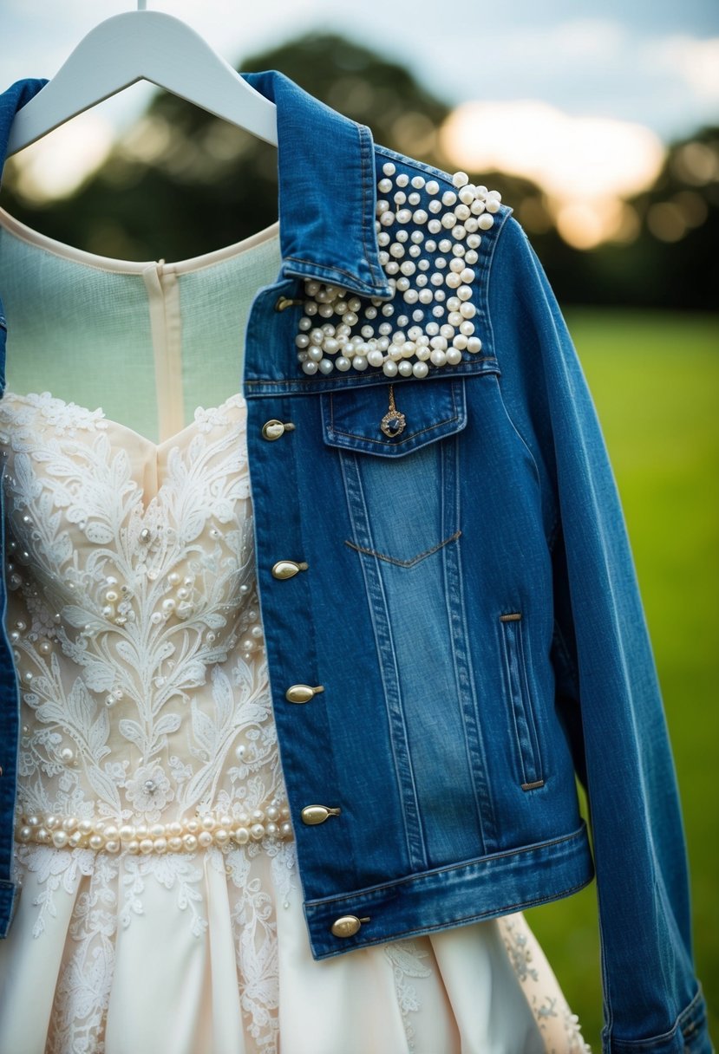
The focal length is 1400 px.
how long is the thing, the welt pocket seen at <519, 702>
1. 12cm
2. 17cm
=> 1.
Length of the jacket chest pocket seen at <400, 466> (longest side)?
1. 8cm
2. 12cm
=> 2.
Give me the width of the jacket hem seen at <455, 893>, please.
1. 4cm
2. 8cm
=> 1.
